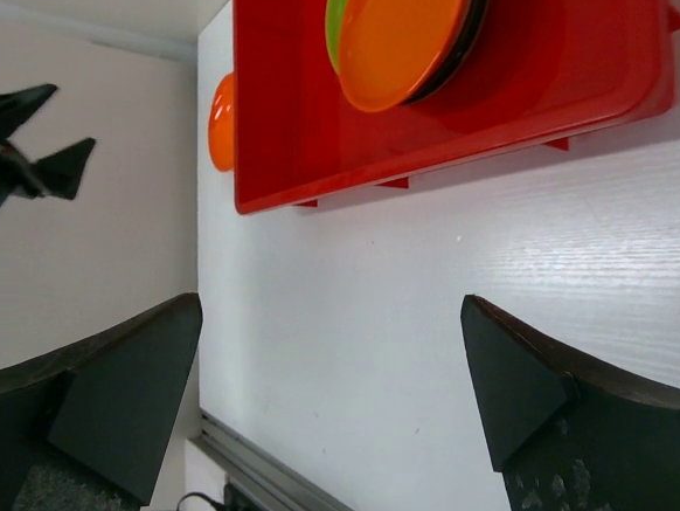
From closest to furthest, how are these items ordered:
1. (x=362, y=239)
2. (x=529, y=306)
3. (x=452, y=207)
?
(x=529, y=306)
(x=452, y=207)
(x=362, y=239)

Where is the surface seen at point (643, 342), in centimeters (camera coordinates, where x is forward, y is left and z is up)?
(26.2, -17.6, -5.0)

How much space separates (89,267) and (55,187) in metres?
0.302

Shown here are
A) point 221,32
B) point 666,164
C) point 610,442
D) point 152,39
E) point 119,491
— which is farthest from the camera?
point 152,39

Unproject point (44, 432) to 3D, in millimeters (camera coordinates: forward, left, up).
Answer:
(75, 48, -29)

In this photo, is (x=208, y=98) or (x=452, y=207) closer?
(x=452, y=207)

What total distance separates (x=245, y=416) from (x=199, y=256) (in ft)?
1.021

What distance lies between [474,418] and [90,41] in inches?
34.69

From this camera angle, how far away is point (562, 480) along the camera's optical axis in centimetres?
7.9

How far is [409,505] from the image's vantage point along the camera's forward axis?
41.6cm

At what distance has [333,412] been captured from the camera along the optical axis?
1.673 ft

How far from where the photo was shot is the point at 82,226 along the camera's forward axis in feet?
2.620

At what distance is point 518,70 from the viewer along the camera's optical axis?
1.058ft

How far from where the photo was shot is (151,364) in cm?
11.4

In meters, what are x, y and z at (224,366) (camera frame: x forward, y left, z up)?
(0.756, 0.188, -0.182)

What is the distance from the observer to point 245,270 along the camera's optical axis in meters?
0.689

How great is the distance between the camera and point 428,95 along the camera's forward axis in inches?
14.49

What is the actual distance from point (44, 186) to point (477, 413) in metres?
0.504

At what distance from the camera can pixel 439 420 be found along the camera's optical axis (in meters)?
0.386

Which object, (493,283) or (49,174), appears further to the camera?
(49,174)

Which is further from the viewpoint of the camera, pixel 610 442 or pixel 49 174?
pixel 49 174

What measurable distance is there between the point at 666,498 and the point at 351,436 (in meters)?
0.456

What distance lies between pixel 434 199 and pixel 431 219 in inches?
0.67
